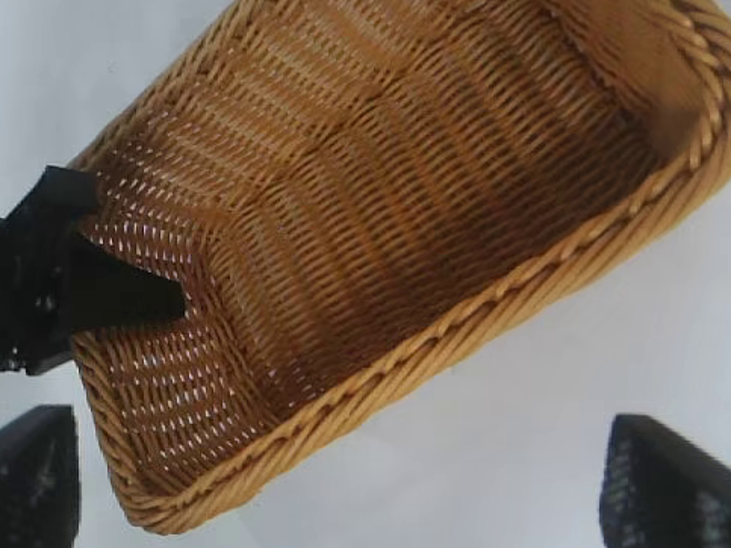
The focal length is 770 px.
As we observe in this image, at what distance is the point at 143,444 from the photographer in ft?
1.08

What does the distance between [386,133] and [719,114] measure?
0.18 metres

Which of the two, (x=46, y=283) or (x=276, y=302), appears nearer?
(x=46, y=283)

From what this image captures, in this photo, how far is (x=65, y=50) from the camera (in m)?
0.55

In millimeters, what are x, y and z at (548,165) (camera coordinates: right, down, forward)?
(77, -45, 327)

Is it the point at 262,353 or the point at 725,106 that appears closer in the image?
the point at 725,106

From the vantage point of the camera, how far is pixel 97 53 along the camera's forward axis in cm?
53.1

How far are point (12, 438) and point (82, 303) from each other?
225mm

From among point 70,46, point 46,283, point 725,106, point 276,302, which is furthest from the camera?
point 70,46

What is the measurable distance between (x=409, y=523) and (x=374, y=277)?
112 mm

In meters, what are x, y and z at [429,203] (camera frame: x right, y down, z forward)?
(0.029, -0.033, 0.358)

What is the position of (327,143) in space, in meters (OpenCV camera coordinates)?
(-0.019, -0.067, 0.395)

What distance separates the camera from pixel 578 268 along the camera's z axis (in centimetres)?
23.1

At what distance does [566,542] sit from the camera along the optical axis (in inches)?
12.17

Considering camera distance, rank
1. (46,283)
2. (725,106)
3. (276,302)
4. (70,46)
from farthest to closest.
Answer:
(70,46), (276,302), (46,283), (725,106)

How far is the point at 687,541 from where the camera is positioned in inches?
3.88

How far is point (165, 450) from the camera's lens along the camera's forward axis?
33.3 cm

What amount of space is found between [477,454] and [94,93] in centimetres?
36.3

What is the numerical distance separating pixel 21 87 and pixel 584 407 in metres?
0.48

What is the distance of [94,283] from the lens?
32.4 centimetres

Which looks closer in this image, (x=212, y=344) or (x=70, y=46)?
(x=212, y=344)

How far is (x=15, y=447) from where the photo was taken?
10.0 cm

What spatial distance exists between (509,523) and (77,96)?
40.5 centimetres
